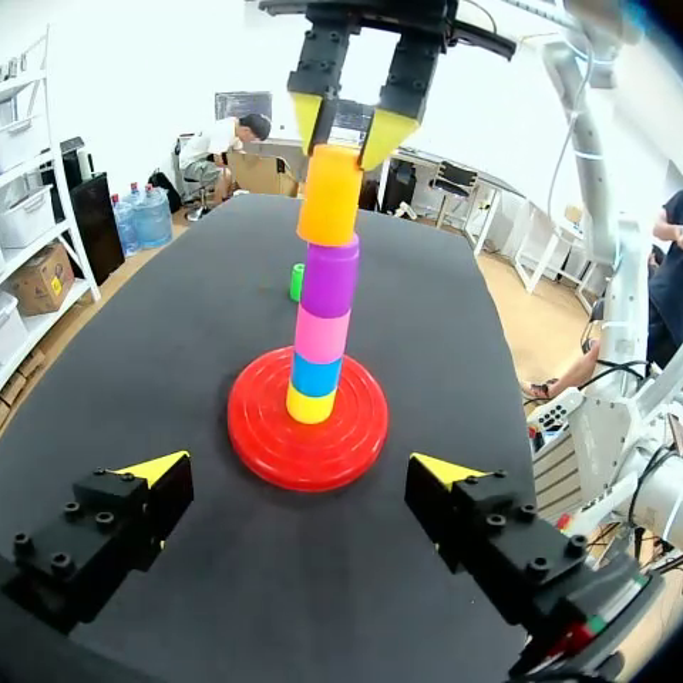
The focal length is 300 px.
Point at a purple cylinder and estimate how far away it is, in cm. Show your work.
Position in the image: (330, 271)
Endpoints: (304, 271), (356, 279)
Span in pixels = √((356 - 304)² + (279 - 271)²) = 53 px
True span ≈ 3.4 cm
Depth = focal length · true span / span in pixels = 300 · 3.4 / 53 = 19.2 cm
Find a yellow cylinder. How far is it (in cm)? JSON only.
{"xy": [333, 174], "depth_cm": 13.3}
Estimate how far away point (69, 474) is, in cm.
23.3
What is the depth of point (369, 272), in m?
0.543
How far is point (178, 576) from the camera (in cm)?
18.9
